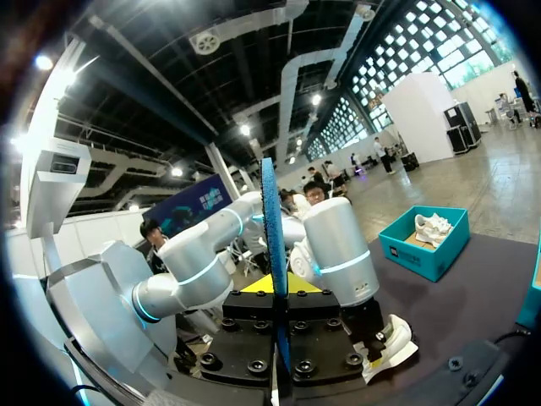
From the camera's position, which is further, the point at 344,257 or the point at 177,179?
the point at 177,179

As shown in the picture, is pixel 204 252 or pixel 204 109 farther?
pixel 204 109

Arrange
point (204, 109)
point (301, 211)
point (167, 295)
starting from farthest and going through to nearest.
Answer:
point (204, 109)
point (301, 211)
point (167, 295)

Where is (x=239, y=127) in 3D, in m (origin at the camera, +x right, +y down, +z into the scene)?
(-1.676, -3.165, 6.346)

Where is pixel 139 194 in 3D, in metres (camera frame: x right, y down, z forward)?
(-5.850, -0.566, 5.521)

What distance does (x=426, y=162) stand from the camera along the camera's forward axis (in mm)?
4245

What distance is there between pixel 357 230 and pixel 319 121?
321.90 inches

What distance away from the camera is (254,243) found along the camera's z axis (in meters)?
3.36

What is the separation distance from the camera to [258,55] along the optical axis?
3.57m

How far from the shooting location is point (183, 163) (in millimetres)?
6289

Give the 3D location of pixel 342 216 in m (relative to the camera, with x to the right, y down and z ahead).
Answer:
(0.099, 0.013, 0.279)

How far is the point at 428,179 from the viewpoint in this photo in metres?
3.19

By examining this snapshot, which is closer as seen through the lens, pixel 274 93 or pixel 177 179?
pixel 274 93

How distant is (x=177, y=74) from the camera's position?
3.04 m

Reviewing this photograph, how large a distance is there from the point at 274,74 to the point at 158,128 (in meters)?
4.13

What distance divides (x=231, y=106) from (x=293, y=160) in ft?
11.20

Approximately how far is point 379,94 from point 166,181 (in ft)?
29.95

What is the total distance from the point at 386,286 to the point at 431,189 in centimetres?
339.6

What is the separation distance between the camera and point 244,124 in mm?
6320

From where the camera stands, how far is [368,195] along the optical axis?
4855 mm

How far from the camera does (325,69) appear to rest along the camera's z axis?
4940 mm

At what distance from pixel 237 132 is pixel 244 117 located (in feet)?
2.49

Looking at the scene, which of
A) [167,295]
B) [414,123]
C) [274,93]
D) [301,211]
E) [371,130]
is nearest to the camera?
[167,295]
